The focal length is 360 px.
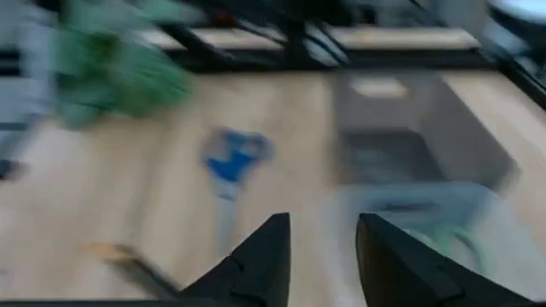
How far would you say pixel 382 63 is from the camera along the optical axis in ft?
1.99

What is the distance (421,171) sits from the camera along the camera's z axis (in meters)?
0.41

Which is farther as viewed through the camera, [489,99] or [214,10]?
[489,99]

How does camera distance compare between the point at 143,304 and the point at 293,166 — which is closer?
the point at 143,304

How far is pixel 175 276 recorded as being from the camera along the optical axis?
0.31 meters

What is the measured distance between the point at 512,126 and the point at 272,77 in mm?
363

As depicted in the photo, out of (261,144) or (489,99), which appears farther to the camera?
(489,99)

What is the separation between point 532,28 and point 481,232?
1.76 meters

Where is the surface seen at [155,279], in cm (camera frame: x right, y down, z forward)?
(-10.0, 10.8, 30.5)

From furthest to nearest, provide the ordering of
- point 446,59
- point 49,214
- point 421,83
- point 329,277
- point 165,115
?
1. point 446,59
2. point 165,115
3. point 421,83
4. point 49,214
5. point 329,277

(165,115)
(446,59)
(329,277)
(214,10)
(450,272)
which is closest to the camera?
(450,272)

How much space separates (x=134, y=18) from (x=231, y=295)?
50.6cm

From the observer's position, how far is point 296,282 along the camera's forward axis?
0.30m

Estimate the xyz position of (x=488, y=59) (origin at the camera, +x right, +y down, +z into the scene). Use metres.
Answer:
(0.376, -0.164, 0.607)

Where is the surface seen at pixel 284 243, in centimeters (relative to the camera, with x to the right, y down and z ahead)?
(0.3, 2.1, 8.2)

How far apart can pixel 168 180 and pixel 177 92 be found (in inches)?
5.44

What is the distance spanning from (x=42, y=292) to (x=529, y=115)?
62.8 centimetres

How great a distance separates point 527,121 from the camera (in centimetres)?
49.3

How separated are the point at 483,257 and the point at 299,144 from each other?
0.24 m

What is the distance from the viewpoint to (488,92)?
0.56 m

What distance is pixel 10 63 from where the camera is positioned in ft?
1.94

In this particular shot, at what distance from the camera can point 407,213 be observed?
11.55 inches

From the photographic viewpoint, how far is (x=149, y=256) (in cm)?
32.6
